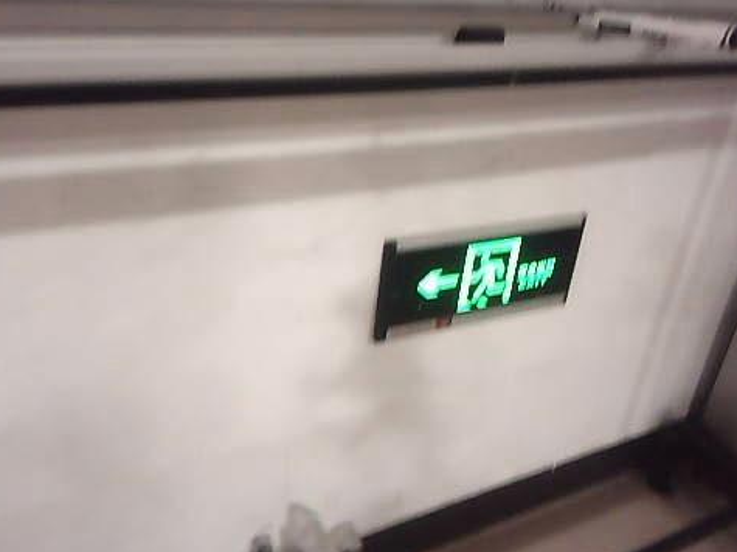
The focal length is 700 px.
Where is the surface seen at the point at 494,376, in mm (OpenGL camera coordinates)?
(214, -171, -1206)

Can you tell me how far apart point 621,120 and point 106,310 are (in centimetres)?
78.1

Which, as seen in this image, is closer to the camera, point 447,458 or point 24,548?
point 24,548

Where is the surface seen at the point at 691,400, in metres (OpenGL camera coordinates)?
(0.699, -0.271, -1.557)

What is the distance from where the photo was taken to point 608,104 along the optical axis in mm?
1047

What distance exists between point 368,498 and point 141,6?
963 mm

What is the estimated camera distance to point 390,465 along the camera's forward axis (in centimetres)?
117.7

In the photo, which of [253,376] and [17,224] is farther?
[253,376]

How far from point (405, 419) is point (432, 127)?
1.588ft

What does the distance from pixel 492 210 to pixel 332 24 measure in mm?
619

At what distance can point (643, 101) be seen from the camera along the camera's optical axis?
3.537 feet

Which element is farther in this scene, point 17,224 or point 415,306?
point 415,306

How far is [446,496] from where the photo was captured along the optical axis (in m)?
1.295

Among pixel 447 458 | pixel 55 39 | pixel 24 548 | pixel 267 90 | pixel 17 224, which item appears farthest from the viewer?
pixel 447 458

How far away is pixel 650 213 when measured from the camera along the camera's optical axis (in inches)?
47.43

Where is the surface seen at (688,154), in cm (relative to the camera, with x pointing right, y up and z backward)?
(52.3, 19.9, -118.3)

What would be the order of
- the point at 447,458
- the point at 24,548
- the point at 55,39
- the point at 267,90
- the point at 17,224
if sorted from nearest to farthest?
1. the point at 55,39
2. the point at 267,90
3. the point at 17,224
4. the point at 24,548
5. the point at 447,458

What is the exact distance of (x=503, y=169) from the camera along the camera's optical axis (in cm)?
100.8

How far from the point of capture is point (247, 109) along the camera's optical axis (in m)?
0.780

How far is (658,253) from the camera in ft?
4.149

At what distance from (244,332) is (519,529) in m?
0.809

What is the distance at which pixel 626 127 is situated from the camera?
3.567 feet

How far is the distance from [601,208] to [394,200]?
39.1 cm
